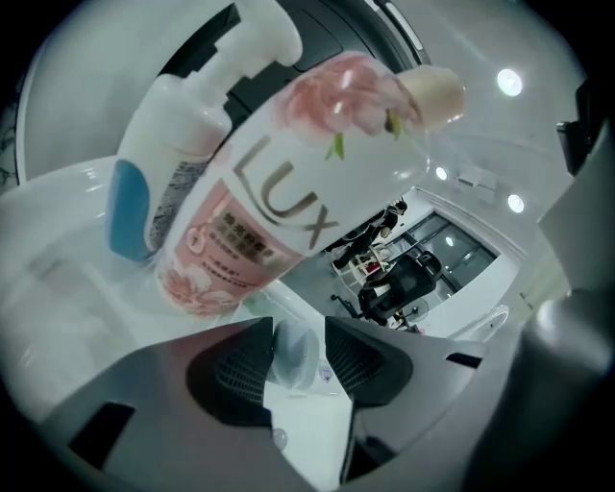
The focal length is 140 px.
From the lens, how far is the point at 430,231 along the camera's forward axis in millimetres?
4524

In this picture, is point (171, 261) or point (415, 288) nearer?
point (171, 261)

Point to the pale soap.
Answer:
(294, 354)

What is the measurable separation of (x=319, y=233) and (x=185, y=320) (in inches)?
5.07

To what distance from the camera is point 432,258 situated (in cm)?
106.7

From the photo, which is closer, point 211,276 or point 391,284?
point 211,276

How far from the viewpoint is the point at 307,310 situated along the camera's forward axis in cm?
20.5

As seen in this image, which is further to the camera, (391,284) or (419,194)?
(419,194)

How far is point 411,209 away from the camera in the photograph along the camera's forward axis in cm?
528.1

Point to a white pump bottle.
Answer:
[183, 126]

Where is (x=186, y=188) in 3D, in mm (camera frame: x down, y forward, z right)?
(-30, 59, -62)

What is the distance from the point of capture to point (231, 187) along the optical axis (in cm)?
4.3

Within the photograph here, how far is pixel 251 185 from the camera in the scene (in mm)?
42

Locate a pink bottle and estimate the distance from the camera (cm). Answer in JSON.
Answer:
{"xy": [258, 231], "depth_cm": 5.1}

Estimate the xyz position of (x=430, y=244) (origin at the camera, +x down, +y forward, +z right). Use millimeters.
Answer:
(-71, 4317, 4508)

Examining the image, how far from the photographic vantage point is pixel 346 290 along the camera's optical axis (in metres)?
2.186

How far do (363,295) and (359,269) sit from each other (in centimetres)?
144.2

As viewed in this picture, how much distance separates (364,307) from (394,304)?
284 mm

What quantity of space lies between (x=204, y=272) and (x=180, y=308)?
5.9 centimetres

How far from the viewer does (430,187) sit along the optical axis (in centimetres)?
470.3
